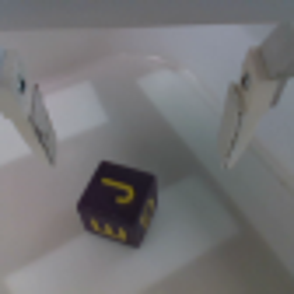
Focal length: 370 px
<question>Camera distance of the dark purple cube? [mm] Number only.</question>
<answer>198</answer>
